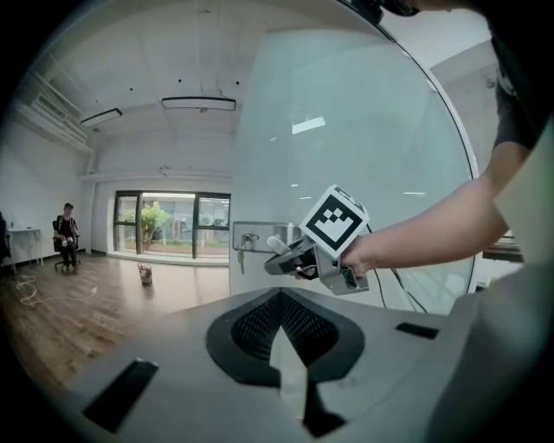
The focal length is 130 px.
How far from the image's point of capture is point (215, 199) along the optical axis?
331.1 cm

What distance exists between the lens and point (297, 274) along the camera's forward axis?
221mm

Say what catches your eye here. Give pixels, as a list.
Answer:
- lock plate (254, 235)

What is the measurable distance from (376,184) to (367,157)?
0.514ft

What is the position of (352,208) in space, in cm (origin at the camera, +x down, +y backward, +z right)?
(-1.7, -14.6, 9.2)

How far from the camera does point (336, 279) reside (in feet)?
0.571

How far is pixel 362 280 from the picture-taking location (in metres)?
0.176

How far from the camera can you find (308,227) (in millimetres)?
166

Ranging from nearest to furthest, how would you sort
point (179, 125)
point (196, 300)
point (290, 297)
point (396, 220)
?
1. point (290, 297)
2. point (396, 220)
3. point (196, 300)
4. point (179, 125)

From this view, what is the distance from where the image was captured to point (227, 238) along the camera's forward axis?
3.394 metres

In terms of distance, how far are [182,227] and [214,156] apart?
208.4cm

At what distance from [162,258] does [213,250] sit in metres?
1.428

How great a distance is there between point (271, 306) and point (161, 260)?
3991 millimetres

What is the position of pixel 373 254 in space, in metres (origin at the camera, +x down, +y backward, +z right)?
(0.046, -0.153, 0.131)

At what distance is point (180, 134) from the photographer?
2503 millimetres

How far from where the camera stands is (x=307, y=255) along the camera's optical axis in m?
0.190

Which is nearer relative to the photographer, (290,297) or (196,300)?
(290,297)

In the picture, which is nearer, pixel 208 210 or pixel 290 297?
pixel 290 297
